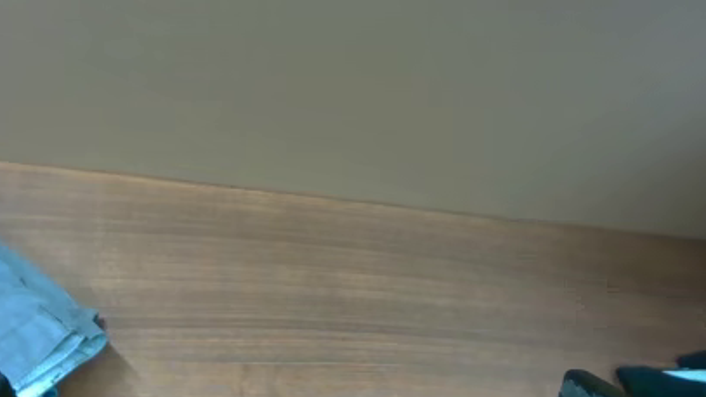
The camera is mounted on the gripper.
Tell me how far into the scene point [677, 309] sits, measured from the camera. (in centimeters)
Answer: approx. 90.8 cm
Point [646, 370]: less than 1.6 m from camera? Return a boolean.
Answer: true
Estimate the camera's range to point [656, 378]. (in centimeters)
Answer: approx. 76.7 cm
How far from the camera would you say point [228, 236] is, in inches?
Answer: approx. 29.1 in
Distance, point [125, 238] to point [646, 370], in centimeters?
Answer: approx. 69.4 cm
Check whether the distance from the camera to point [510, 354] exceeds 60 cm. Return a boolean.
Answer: true
